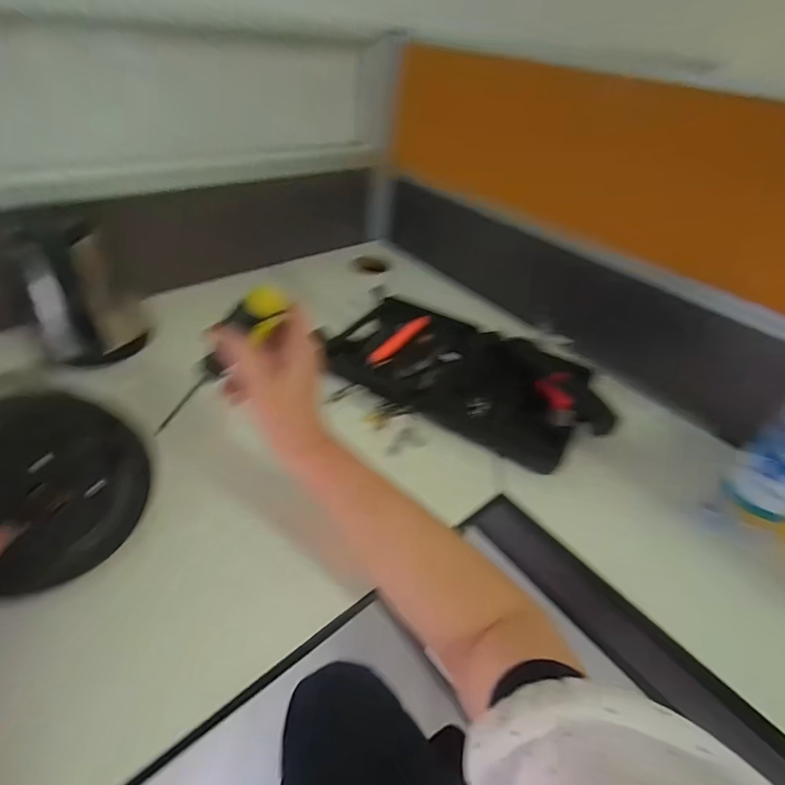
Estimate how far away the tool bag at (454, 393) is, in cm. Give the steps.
Opposite edges: (338, 333), (608, 435)
True size ≈ 38.6 cm
Size in the image = sqrt((608 - 338)^2 + (435 - 333)^2) = 289 px
Focal length ≈ 430 px
Distance from the camera = focal length * true size / size in the image = 430 * 38.6 / 289 = 57.4 cm
